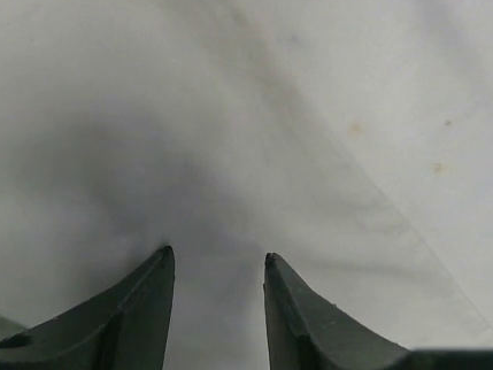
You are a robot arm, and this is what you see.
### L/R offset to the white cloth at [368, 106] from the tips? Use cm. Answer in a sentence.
The side offset from the fingertips to the white cloth at [368, 106] works out to 5.4 centimetres right.

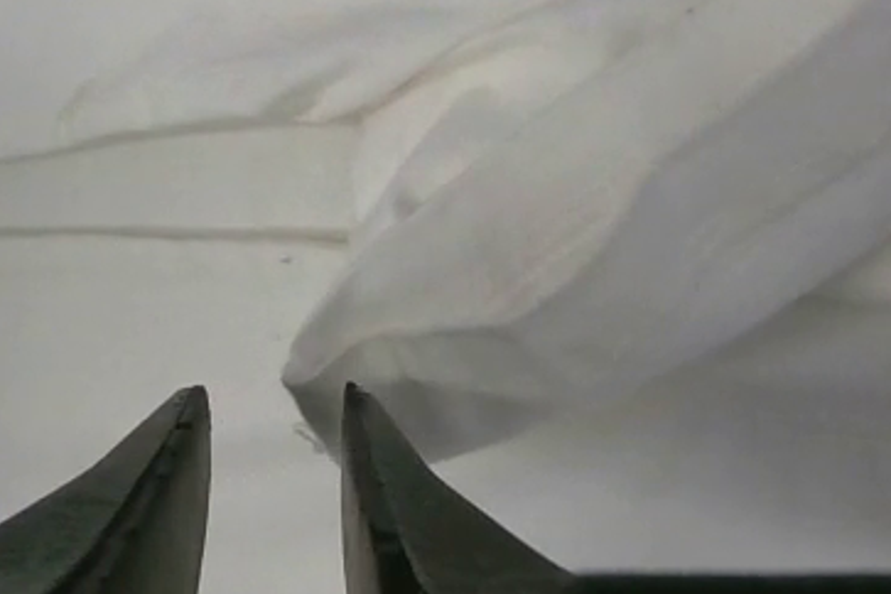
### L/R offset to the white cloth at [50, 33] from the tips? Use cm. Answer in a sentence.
The side offset from the fingertips to the white cloth at [50, 33] works out to 5.6 centimetres left.

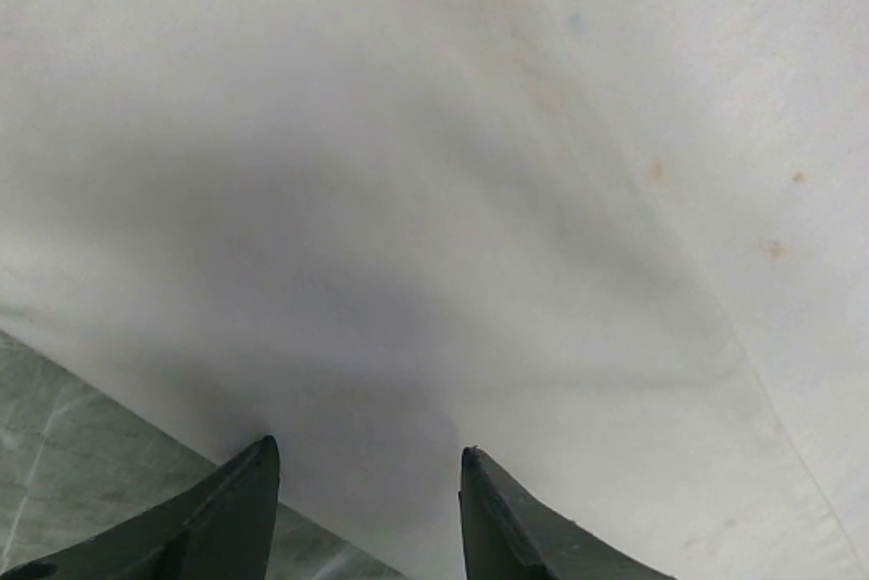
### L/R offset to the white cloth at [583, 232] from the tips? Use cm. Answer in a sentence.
The side offset from the fingertips to the white cloth at [583, 232] works out to 5.2 centimetres right.

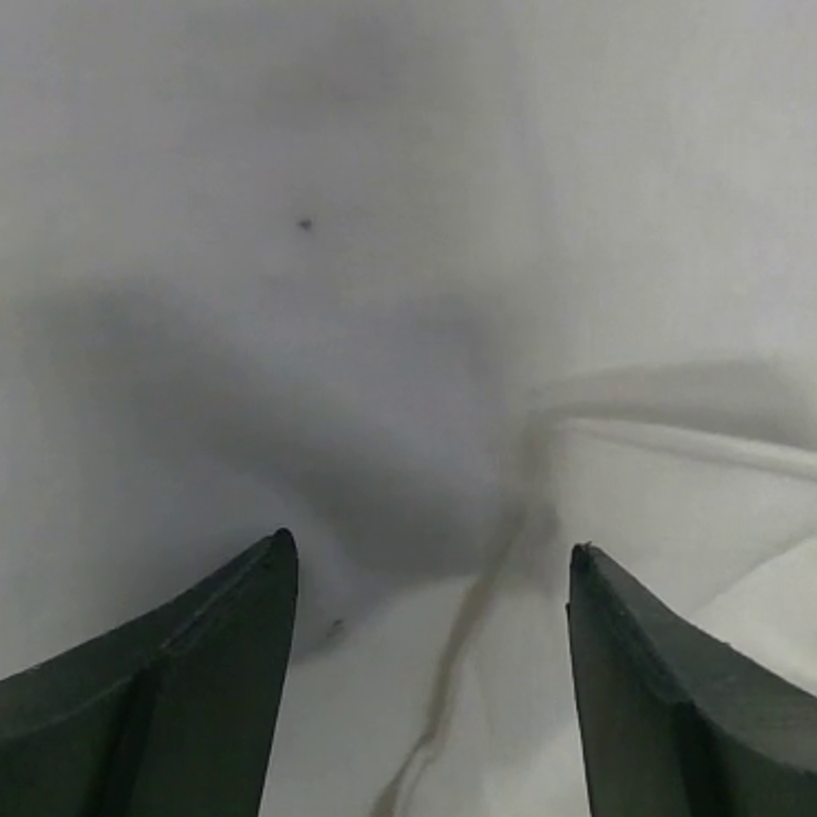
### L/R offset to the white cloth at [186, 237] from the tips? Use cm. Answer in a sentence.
The side offset from the fingertips to the white cloth at [186, 237] works out to 3.8 centimetres left.

